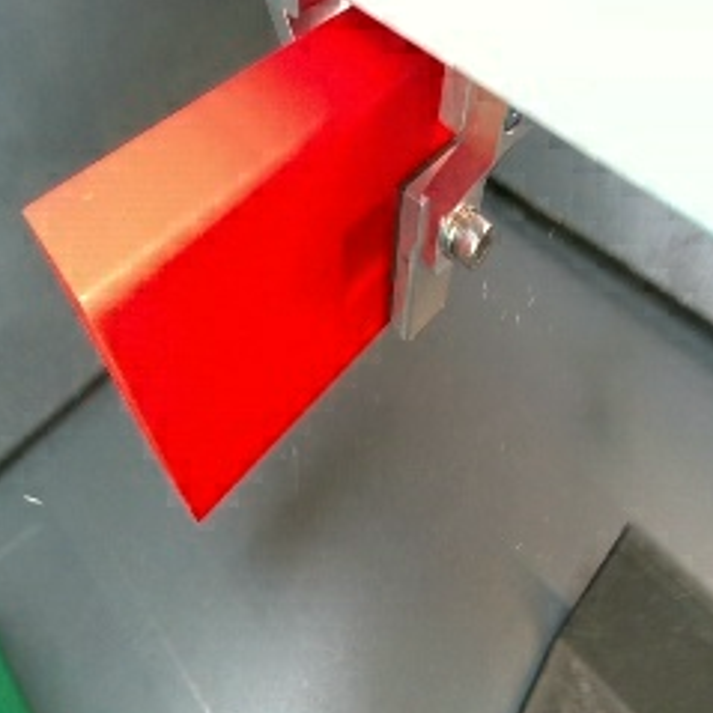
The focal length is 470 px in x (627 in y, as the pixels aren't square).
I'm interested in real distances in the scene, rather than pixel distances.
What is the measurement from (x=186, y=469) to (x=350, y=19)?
8.9cm

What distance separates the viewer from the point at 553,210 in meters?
0.27

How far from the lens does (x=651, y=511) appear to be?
19.9 centimetres

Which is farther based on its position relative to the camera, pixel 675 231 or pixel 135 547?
pixel 675 231

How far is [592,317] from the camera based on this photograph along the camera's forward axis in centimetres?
24.6

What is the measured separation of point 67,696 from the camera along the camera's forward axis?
0.17 meters

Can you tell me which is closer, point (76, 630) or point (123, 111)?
point (76, 630)

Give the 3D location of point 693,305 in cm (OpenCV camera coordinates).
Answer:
(16.9, -1.9, 23.5)

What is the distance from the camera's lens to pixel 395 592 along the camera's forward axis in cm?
18.4

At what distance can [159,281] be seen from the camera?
0.275 feet

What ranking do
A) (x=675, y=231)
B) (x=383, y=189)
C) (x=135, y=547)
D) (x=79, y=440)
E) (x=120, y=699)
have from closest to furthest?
(x=383, y=189) < (x=120, y=699) < (x=135, y=547) < (x=79, y=440) < (x=675, y=231)

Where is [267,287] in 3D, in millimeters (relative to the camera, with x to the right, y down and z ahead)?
(-20, -11, 102)

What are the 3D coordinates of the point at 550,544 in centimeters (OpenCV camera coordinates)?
(8.0, 5.8, 19.3)

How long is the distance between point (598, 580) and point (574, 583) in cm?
2.5

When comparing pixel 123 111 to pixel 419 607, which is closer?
pixel 419 607

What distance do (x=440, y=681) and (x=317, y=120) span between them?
0.496ft

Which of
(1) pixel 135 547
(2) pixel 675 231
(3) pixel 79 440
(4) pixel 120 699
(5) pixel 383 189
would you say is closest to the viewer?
(5) pixel 383 189

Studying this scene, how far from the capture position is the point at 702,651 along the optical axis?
5.83 inches

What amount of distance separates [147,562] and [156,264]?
141 mm

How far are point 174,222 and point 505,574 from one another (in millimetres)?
162

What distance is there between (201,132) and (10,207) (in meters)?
0.16

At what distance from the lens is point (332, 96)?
0.10 meters

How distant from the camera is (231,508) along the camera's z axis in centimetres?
20.0
